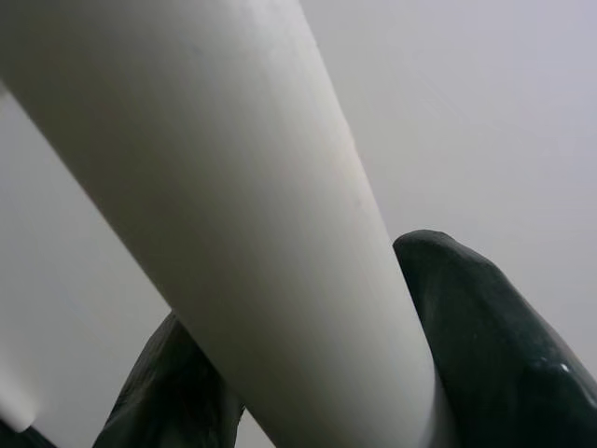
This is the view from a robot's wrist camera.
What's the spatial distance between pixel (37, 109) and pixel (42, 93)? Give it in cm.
0.3 centimeters.
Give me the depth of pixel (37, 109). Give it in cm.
5.1 centimeters.
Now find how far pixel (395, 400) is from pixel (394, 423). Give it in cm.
0.4 centimeters.
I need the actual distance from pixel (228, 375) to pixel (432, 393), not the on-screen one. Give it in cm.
3.4 centimeters.
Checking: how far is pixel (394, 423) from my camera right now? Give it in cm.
5.8 centimeters.
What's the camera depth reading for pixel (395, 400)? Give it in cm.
5.8 centimeters.
